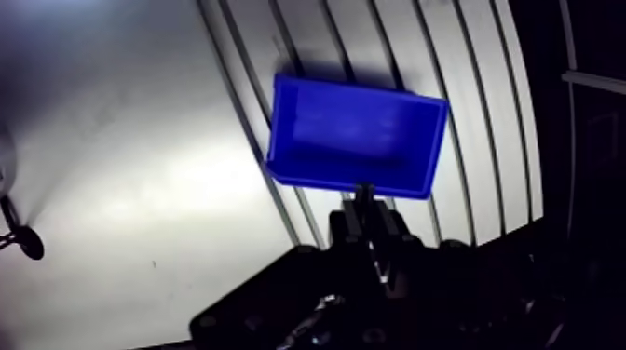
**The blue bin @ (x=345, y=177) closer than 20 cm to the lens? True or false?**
False.

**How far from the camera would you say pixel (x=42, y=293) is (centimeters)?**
47.2 cm, roughly.

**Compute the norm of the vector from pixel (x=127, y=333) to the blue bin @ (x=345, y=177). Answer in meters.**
Approximately 0.434 m.

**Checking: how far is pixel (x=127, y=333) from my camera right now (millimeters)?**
About 493 mm.

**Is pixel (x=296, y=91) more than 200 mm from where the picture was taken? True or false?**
True.

